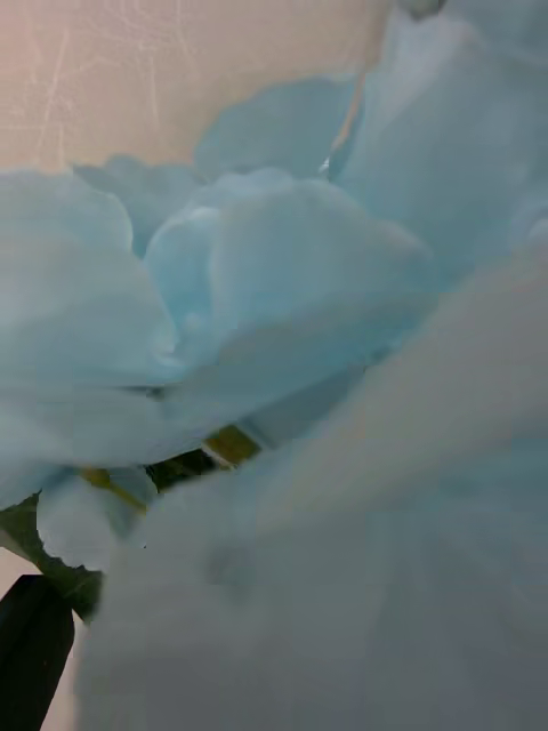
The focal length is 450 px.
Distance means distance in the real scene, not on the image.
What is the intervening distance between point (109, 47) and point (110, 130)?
2.0cm

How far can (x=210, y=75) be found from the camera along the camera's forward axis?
0.111 metres

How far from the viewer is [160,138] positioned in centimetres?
11.2

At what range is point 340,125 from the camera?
10.6cm

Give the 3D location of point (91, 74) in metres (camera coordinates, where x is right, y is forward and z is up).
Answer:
(-0.045, 0.111, 0.073)

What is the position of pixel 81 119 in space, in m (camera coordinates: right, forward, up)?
(-0.048, 0.112, 0.062)

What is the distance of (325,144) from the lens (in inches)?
4.19

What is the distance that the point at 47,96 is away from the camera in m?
0.111

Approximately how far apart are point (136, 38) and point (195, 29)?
15mm

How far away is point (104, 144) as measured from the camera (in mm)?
113

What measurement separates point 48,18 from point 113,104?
0.083 ft

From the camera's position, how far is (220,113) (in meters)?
0.112

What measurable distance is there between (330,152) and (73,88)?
6.7cm

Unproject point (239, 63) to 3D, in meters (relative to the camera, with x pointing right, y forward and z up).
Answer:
(-0.008, 0.111, 0.075)

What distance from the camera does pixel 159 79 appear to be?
0.111 meters

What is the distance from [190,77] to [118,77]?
1.8cm

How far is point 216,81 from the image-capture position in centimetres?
11.1
